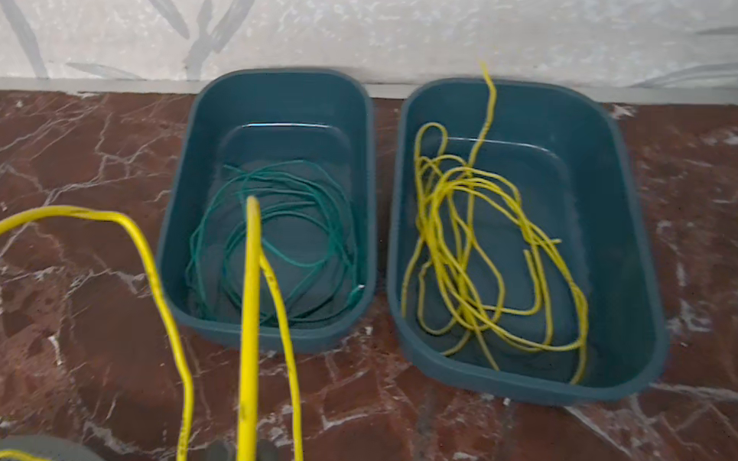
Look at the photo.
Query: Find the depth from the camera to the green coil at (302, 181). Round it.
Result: approximately 49 cm
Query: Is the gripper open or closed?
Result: The gripper's jaws can't be seen clearly enough to tell whether it is open or closed.
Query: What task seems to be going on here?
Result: Sorting cables into bins by color
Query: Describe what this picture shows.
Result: Two dark teal bins sit side by side on a reddish-brown marbled surface, the left holding green cable and the right holding yellow cable, with more yellow cable in the foreground.
